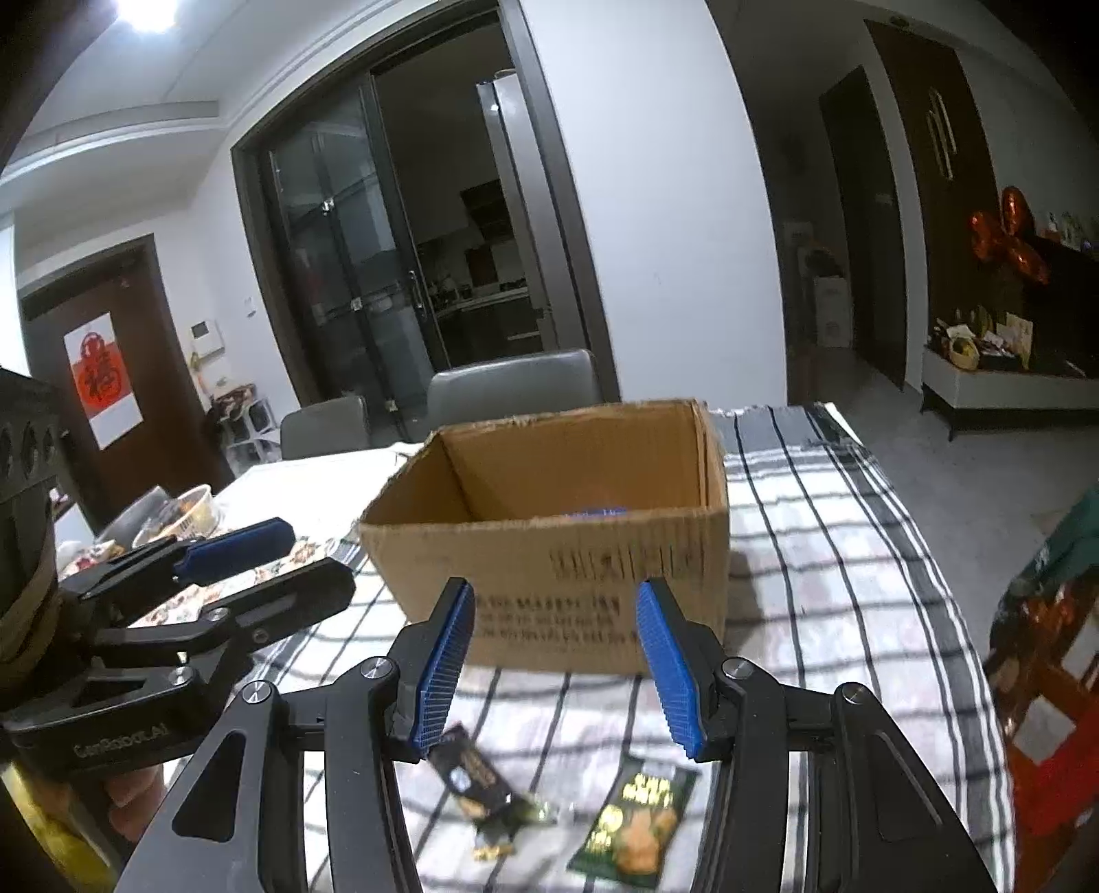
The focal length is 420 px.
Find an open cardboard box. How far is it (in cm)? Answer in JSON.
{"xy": [569, 570], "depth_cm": 22.8}
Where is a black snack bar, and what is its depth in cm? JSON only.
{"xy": [474, 769], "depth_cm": 22.3}
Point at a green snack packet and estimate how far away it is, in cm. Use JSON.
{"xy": [635, 821], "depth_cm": 17.9}
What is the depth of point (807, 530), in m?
0.359
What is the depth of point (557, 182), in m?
1.115
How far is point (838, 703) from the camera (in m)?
0.062
